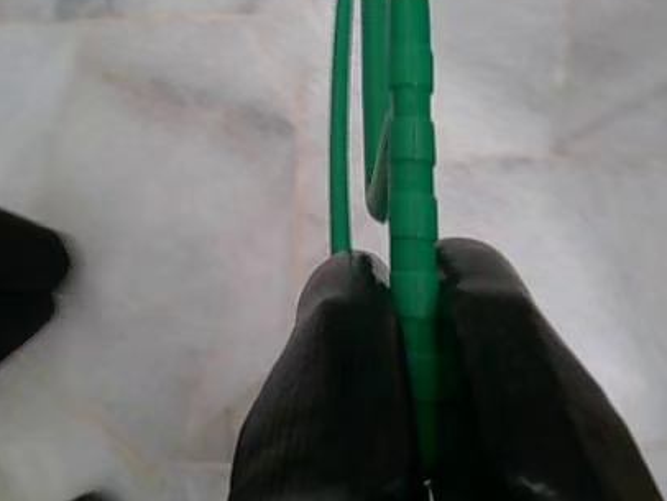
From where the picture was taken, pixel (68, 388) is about 65.5 cm away.
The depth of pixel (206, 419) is 62.9 cm.
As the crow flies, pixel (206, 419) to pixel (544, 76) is 45.6 cm.
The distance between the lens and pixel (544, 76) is 63.5 cm.
